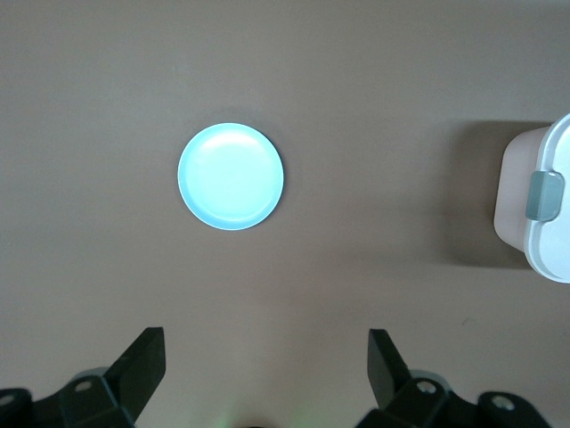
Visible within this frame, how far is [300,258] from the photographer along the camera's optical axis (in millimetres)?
637

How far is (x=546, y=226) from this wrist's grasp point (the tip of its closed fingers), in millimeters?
457

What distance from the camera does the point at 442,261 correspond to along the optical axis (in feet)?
2.052

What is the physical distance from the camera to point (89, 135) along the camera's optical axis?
0.614m

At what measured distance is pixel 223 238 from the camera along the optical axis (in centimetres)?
63.7

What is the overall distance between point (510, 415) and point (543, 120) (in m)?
0.645

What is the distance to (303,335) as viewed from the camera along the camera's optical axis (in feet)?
2.179

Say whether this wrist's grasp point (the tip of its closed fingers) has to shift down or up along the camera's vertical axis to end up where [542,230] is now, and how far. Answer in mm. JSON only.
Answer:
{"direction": "up", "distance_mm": 46}

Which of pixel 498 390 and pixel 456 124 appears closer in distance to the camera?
pixel 456 124

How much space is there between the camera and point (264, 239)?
63.3 centimetres

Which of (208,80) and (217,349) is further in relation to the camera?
(217,349)

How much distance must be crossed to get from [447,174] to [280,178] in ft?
0.955

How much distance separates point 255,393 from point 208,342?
14.2 cm

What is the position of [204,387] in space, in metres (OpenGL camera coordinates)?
(-0.169, -0.343, -0.695)

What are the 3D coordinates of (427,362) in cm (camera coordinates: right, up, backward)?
(27.1, -27.9, -66.3)

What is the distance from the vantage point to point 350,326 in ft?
2.154

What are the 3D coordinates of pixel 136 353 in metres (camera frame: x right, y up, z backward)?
(-0.056, -0.050, -0.126)

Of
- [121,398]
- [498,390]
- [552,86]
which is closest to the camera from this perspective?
[121,398]

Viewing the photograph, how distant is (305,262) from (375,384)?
0.503 metres

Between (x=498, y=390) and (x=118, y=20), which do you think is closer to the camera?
(x=118, y=20)

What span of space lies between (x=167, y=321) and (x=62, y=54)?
515mm

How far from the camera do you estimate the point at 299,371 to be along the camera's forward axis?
0.678m

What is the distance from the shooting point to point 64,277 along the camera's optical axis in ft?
2.185

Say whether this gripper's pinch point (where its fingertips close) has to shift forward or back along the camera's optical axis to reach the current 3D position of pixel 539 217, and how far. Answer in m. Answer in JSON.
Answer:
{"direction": "forward", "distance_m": 0.285}

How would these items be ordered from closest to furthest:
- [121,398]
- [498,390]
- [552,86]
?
1. [121,398]
2. [552,86]
3. [498,390]

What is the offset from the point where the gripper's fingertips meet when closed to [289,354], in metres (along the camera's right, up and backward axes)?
(0.013, -0.204, -0.509)

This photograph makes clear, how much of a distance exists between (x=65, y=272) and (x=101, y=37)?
435mm
